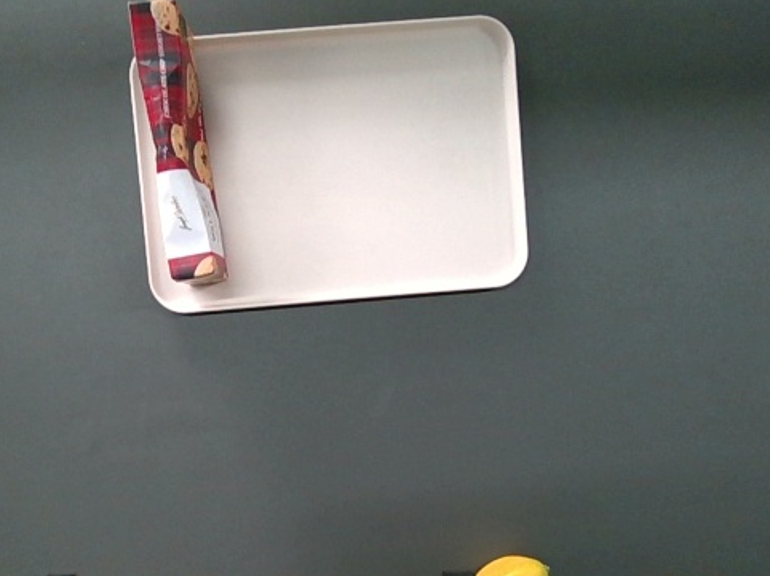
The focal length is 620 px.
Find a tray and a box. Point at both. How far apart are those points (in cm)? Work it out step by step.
Tray: at (377, 160), depth ≈ 60.2 cm
Box: at (181, 138), depth ≈ 54.3 cm
Difference across the image ≈ 18.0 cm
Depth difference = 60.2 - 54.3 = 5.9 cm
Total distance = sqrt(difference across the image^2 + depth difference^2) = sqrt(18.0^2 + 5.9^2) = 18.9 cm
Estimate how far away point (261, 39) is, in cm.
59.4
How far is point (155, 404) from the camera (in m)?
0.615
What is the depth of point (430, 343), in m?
0.614
